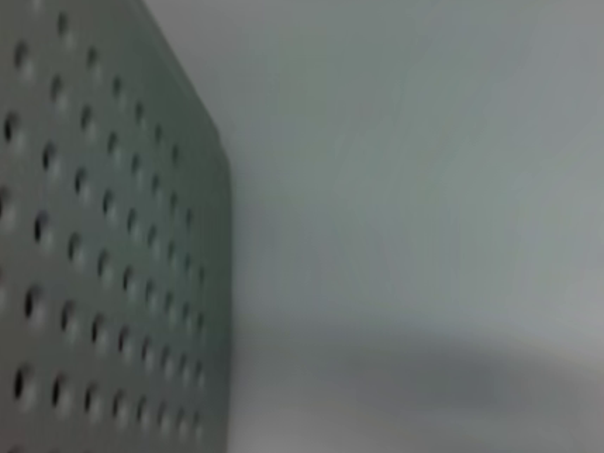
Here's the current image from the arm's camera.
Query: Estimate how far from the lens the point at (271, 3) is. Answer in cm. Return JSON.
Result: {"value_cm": 25}
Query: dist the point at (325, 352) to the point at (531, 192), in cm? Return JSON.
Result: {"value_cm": 7}
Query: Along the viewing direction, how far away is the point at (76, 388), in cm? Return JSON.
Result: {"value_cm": 12}
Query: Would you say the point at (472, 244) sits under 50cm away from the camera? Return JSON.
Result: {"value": true}
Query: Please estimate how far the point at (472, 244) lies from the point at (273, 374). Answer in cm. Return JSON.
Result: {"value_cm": 6}
